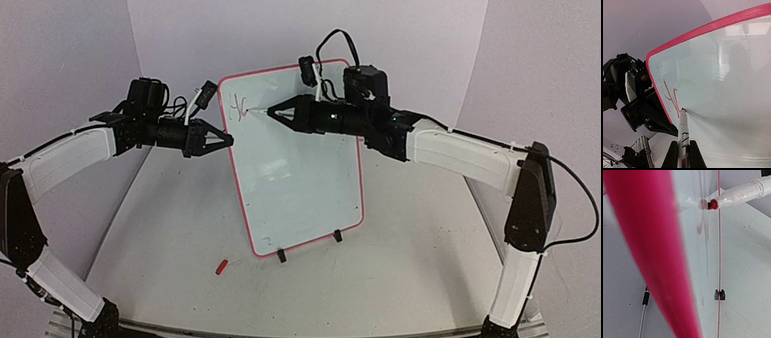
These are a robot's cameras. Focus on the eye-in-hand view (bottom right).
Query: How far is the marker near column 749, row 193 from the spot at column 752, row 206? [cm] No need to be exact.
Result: ~76 cm.
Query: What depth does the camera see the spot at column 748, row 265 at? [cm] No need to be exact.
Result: ~54 cm.
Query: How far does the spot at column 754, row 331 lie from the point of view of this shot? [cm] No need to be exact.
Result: ~42 cm.
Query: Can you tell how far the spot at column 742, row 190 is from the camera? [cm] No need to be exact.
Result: ~8 cm.
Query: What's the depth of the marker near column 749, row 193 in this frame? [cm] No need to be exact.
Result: ~9 cm.
